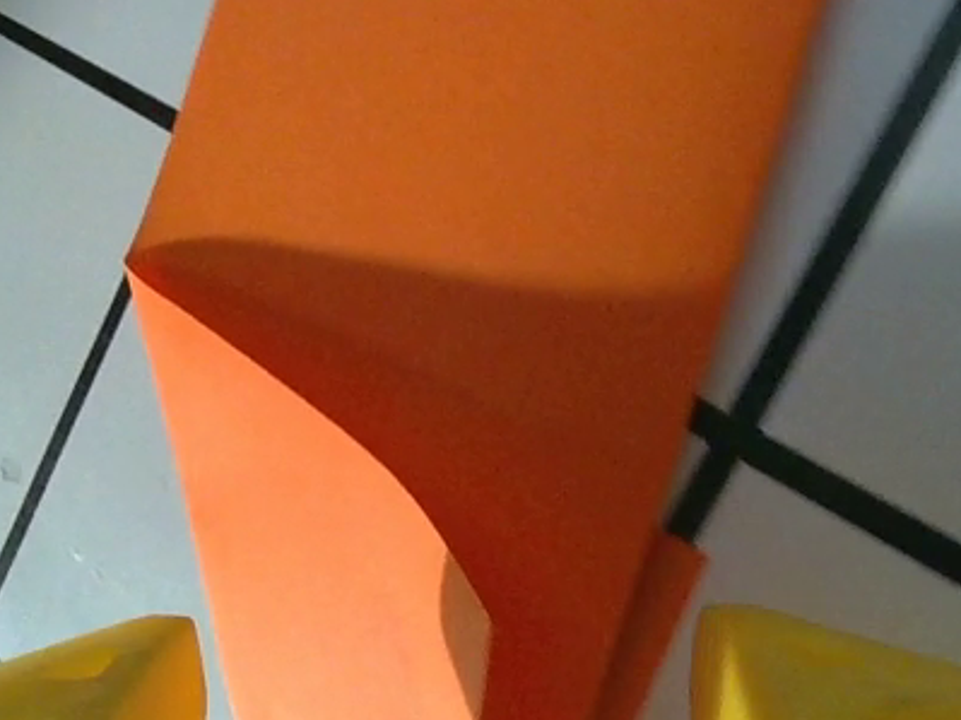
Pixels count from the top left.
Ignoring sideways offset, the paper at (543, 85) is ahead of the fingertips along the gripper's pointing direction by 6 cm.
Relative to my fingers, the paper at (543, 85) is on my right.
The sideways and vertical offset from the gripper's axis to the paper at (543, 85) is 1 cm to the right and 4 cm up.
